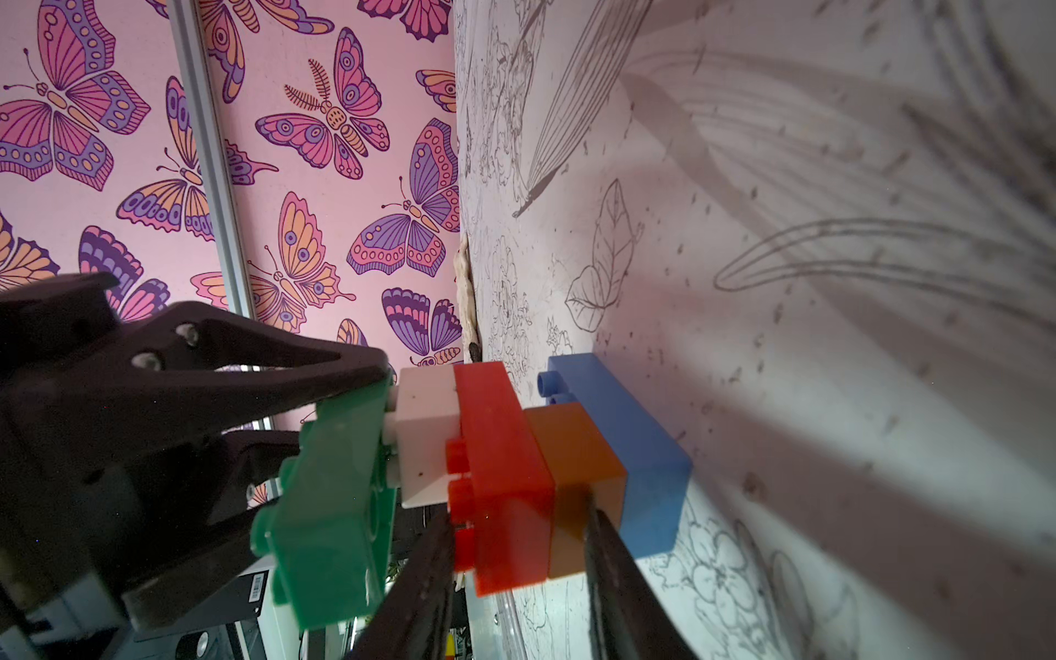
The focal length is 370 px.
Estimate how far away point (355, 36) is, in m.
0.598
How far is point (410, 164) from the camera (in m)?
0.669
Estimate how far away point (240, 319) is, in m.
0.136
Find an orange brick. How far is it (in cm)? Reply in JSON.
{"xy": [584, 466], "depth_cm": 9.6}
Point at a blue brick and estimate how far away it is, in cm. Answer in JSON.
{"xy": [577, 379], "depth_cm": 13.5}
